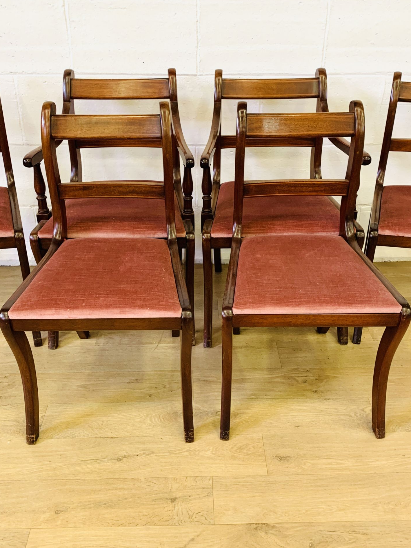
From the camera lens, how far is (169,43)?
6.61 feet

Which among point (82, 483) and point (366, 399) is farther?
point (366, 399)

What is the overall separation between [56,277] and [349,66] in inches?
63.4

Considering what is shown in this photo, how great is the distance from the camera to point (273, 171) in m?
2.28

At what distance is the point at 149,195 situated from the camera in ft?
4.88

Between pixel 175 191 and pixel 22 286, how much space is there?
750 millimetres

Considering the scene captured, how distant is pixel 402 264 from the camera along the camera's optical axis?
245cm

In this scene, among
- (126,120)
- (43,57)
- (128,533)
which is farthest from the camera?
(43,57)

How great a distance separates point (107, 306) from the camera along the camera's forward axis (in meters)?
1.23

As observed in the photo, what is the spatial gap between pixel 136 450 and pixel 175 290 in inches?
19.7

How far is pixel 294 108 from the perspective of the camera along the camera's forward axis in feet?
7.11

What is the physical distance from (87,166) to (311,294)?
141cm

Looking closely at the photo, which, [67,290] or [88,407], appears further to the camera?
[88,407]

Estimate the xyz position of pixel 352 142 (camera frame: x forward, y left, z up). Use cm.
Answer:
(146, -46, 41)

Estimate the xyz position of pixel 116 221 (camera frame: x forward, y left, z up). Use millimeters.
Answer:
(1647, 315, 184)

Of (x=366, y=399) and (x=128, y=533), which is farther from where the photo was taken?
(x=366, y=399)

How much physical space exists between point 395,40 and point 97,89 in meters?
1.31

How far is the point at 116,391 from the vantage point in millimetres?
1620

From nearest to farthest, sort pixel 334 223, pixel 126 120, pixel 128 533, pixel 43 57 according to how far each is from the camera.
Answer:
pixel 128 533 < pixel 126 120 < pixel 334 223 < pixel 43 57

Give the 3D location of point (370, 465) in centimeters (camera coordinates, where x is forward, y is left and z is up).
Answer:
(134, -48, -55)

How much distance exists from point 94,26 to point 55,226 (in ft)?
3.25

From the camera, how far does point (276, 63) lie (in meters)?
2.07

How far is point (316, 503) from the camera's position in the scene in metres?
1.23
